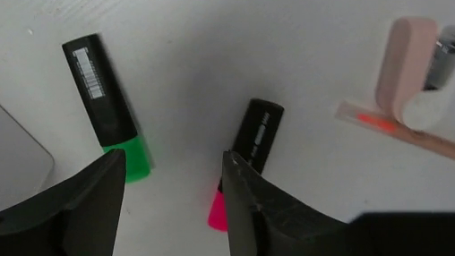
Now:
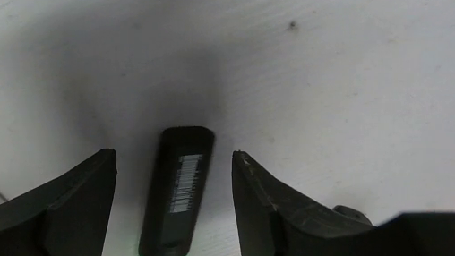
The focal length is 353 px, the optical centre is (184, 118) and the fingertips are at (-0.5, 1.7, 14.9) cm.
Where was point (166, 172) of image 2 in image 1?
[73, 68]
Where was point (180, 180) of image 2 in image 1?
[83, 70]
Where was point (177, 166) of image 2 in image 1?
[75, 60]
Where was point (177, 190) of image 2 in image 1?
[86, 78]
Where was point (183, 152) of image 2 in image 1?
[73, 49]
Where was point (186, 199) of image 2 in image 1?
[97, 85]
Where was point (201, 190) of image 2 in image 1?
[110, 77]
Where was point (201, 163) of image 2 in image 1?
[89, 54]
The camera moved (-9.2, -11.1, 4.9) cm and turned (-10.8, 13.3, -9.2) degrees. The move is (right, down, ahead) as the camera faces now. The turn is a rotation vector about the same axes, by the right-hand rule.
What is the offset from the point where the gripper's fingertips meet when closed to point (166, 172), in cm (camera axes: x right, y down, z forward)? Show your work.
In image 1: (73, 68)
Lens distortion: small
Corrected for the turn = (73, 68) rotated by (10.8, -13.3, 9.2) degrees = (-18, -40)
Disparity in y = -40 - 172 = -212 px
Pixels from centre = -40 - 118 = -158 px
Depth = (focal length * move down - pixels from centre * move ahead) / disparity = (353 * (-11.1) - (-158) * 4.9) / (-212) = (-3918.3 - (-774.2)) / (-212) = -3144.1 / (-212) = 14.8 cm
Right of the camera = (x - centre x) * depth / focal length = (166 - 184) * 14.8 / 353 = -0.8 cm
Down from the camera = (y - centre y) * depth / focal length = (172 - 118) * 14.8 / 353 = 2.3 cm
Offset = (right, down, depth) - fingertips = (-0.8, 2.3, 14.8) - (-0.5, 1.7, 14.9) = (-0.3, 0.6, -0.1) cm
Would closing now pinch that exact spot? yes
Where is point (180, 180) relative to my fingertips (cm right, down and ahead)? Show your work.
In image 1: (83, 70)
Lens distortion: small
Corrected for the turn = (83, 70) rotated by (10.8, -13.3, 9.2) degrees = (-5, -35)
Disparity in y = -35 - 180 = -215 px
Pixels from centre = -35 - 118 = -153 px
Depth = (focal length * move down - pixels from centre * move ahead) / disparity = (353 * (-11.1) - (-153) * 4.9) / (-215) = (-3918.3 - (-749.7)) / (-215) = -3168.6 / (-215) = 14.7 cm
Right of the camera = (x - centre x) * depth / focal length = (180 - 184) * 14.7 / 353 = -0.2 cm
Down from the camera = (y - centre y) * depth / focal length = (180 - 118) * 14.7 / 353 = 2.6 cm
Offset = (right, down, depth) - fingertips = (-0.2, 2.6, 14.7) - (-0.5, 1.7, 14.9) = (0.3, 0.9, -0.2) cm
Would closing now pinch that exact spot? yes
